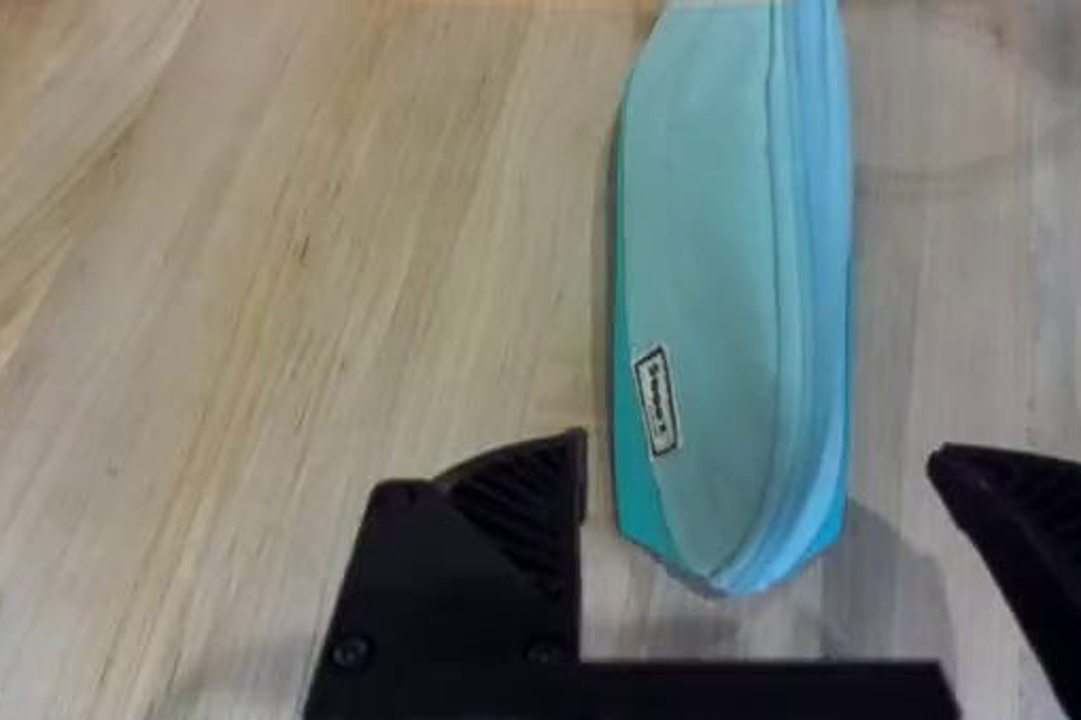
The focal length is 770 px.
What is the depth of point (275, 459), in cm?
26.9
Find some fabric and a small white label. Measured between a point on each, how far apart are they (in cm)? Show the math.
Fabric: at (733, 134), depth ≈ 22.1 cm
Small white label: at (653, 364), depth ≈ 24.4 cm
Gap in the image plane ≈ 6.8 cm
Depth gap = 24.4 - 22.1 = 2.3 cm
Total distance = sqrt(gap in the image plane^2 + depth gap^2) = sqrt(6.8^2 + 2.3^2) = 7.2 cm
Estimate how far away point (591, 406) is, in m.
0.284
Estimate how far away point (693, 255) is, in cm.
23.0
